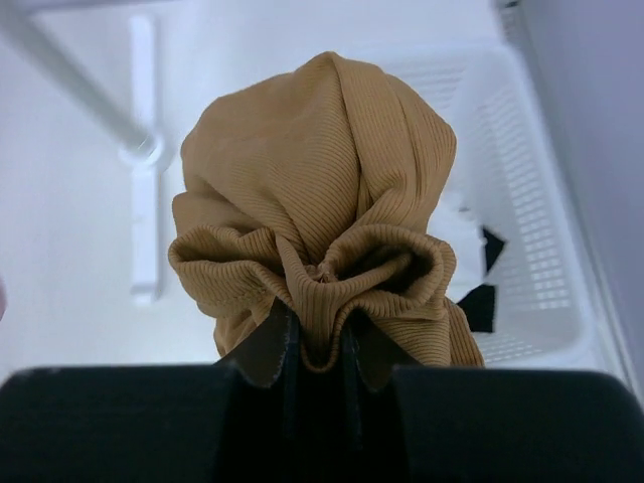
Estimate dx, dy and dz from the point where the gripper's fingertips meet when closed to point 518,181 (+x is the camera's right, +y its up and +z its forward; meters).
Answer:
(0.212, 0.090, 0.279)

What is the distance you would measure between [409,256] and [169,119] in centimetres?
47.6

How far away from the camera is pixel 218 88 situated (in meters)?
0.512

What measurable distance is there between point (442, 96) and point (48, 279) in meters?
0.511

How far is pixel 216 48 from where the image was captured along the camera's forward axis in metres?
0.524

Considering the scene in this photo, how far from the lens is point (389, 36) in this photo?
54.5 cm

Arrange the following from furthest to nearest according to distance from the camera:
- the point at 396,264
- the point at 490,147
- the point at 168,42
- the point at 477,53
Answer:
the point at 168,42 > the point at 490,147 > the point at 477,53 > the point at 396,264

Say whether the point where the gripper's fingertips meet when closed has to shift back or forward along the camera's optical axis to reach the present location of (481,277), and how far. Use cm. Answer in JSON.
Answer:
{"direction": "forward", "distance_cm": 31.4}

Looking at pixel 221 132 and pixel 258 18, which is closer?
pixel 221 132

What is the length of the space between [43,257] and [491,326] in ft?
1.715

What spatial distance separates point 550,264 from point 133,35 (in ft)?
1.859

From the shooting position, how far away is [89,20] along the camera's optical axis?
52.1 centimetres

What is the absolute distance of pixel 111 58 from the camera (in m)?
0.512

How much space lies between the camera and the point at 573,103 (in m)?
0.542

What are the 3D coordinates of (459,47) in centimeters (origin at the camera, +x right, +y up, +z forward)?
(14.5, 21.6, 42.5)

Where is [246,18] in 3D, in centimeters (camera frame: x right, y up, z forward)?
(-11.0, 31.2, 53.6)

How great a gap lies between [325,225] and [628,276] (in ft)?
1.743

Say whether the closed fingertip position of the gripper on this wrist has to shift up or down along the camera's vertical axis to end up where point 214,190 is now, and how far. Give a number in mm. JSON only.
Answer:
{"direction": "up", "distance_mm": 39}

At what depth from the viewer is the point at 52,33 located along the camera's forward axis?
0.514 meters

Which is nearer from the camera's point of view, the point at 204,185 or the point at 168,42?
the point at 204,185

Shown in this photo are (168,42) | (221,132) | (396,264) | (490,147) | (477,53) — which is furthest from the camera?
(168,42)

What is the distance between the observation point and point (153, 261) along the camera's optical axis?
1.454 feet

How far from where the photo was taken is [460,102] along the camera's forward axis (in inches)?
19.06

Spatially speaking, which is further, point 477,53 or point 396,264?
point 477,53

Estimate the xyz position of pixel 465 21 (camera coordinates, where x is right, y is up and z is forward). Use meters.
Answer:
(0.199, 0.321, 0.558)

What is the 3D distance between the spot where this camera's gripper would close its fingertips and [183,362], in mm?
349

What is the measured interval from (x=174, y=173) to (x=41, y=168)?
161 mm
